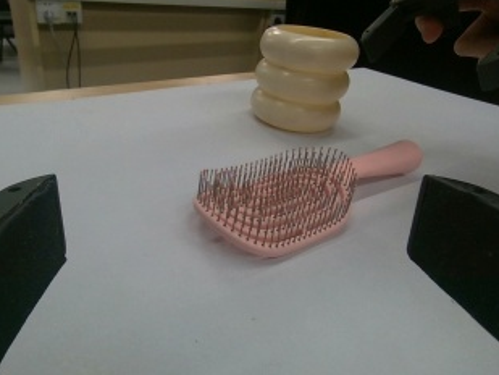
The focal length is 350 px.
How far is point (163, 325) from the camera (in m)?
0.166
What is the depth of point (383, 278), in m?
0.207
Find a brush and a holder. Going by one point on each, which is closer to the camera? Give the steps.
Brush: at (285, 206), depth ≈ 24.0 cm
Holder: at (304, 76), depth ≈ 35.4 cm
Depths: 24.0 < 35.4
Closer: brush
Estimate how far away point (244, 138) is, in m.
0.368
